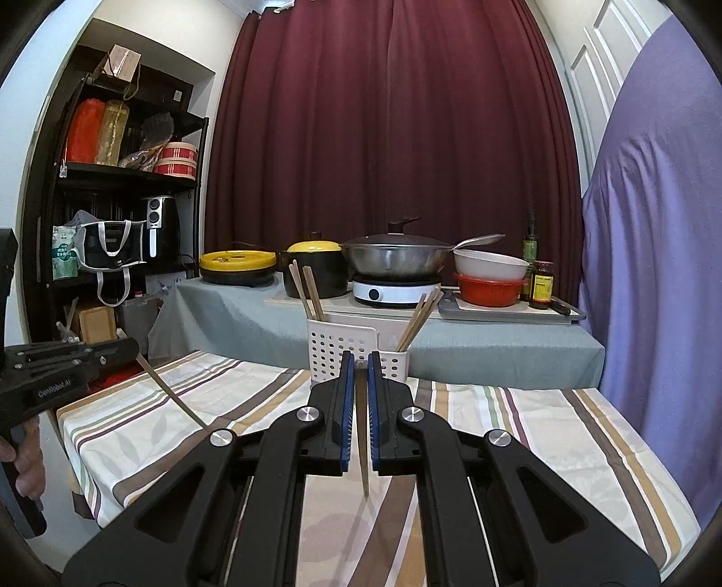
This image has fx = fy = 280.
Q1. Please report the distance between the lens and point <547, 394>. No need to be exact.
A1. 445mm

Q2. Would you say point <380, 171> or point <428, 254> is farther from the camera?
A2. point <380, 171>

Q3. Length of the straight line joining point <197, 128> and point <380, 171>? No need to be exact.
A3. 992mm

